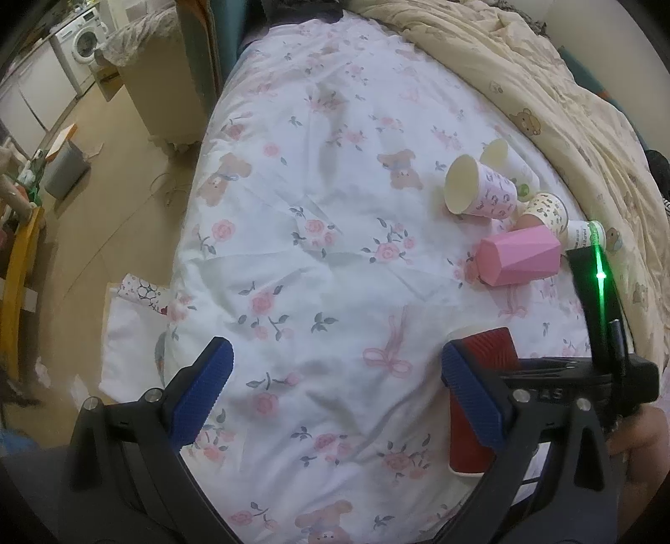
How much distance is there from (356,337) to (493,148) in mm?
309

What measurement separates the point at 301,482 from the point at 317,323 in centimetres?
14.6

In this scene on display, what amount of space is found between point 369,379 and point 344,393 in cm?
2.5

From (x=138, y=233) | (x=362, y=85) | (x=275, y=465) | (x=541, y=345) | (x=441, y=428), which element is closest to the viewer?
(x=275, y=465)

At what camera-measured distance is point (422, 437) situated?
0.189m

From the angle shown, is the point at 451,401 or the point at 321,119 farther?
the point at 321,119

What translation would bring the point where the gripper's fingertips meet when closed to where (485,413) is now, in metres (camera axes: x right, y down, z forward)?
(0.049, 0.013, -0.065)

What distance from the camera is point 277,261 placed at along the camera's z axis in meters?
0.222

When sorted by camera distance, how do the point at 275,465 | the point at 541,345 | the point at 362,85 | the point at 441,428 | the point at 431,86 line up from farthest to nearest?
the point at 431,86
the point at 362,85
the point at 541,345
the point at 441,428
the point at 275,465

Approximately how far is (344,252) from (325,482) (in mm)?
213

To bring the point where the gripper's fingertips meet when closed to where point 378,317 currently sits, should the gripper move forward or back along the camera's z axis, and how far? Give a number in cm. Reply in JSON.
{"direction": "forward", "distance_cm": 9.2}

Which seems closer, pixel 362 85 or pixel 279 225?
pixel 279 225

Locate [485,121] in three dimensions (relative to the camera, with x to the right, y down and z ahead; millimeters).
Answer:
(276, -273, 365)

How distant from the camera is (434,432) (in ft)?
0.629

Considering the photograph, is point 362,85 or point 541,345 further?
point 362,85

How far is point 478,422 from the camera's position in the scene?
68 mm

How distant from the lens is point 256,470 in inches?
5.99

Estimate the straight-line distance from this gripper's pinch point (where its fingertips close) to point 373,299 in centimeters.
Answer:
10.3

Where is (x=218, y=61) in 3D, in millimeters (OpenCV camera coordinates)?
(-187, -329, 277)

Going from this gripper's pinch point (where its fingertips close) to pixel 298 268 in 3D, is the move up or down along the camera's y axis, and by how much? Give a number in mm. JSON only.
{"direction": "up", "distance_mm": 35}

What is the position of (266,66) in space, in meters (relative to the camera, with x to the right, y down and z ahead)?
(-0.107, -0.307, 0.293)

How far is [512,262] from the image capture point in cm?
21.6

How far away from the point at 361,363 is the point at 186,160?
95.3cm

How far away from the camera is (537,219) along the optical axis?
23.9 centimetres

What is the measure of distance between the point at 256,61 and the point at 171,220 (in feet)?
2.003

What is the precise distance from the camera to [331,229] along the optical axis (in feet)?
0.807

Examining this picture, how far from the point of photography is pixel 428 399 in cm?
20.3
